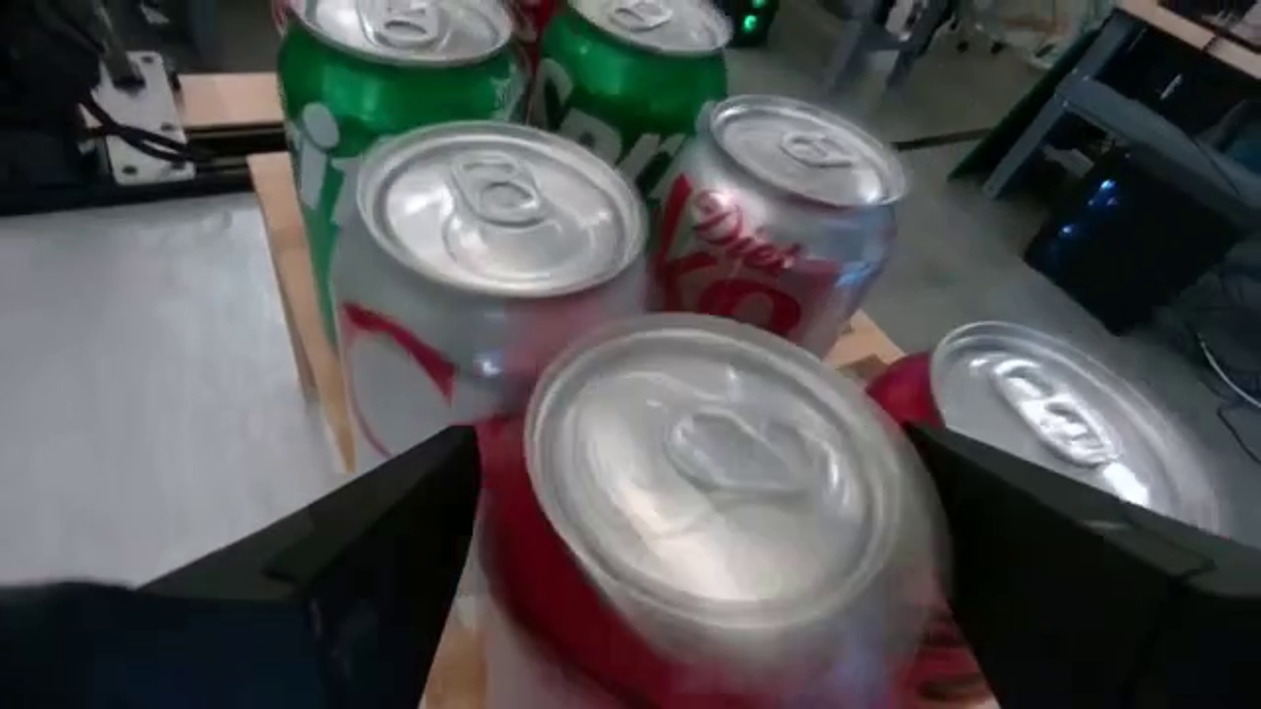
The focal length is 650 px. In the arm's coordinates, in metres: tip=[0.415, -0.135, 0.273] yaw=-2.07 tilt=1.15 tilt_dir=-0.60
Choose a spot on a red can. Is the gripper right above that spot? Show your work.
Red can: pixel (710, 473)
Spot straight below the gripper: (689, 463)
Error right in the picture ≈ -0.003 m
Error up in the picture ≈ -0.014 m
Picture right, in the arm's axes = (cos(yaw), sin(yaw)) = (cos(-2.07), sin(-2.07)) = (-0.479, -0.878)
Picture up, in the arm's axes = (-sin(yaw), cos(yaw)) = (0.878, -0.479)
Move = error right · picture right + error up · picture up = -0.003 · (-0.479, -0.878) + (-0.014) · (0.878, -0.479) = (-0.011, 0.009) m
Target = tip + move = (0.415, -0.135) + (-0.011, 0.009) = (0.404, -0.126) m
Length of the move = √((-0.011)² + 0.009²) = 0.014 m
Lined up (within 0.02 m)? 0.014 < 0.02, so yes
